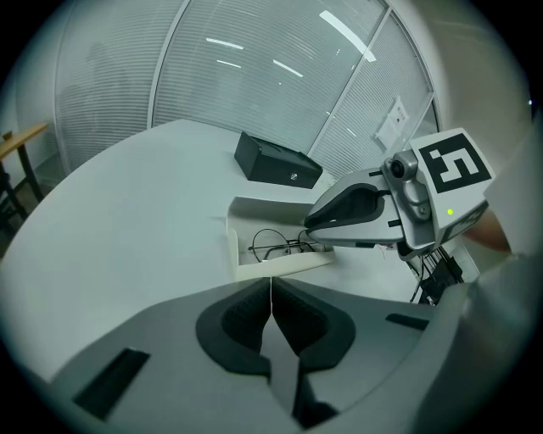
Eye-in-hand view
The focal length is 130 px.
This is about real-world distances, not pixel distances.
- est. distance the spot at pixel (172, 262) to the spot at pixel (209, 283): 1.8 inches
- direct distance the spot at pixel (217, 208)–the spot at pixel (226, 220): 1.1 inches
- depth at the spot at pixel (209, 283): 4.5 inches
- lens-to-spot at pixel (260, 190) distance: 11.2 inches
- distance between the spot at pixel (260, 190) and the spot at pixel (247, 104): 26.9 inches
- which nearer the spot at pixel (247, 104) vs the spot at pixel (172, 262): The spot at pixel (172, 262)
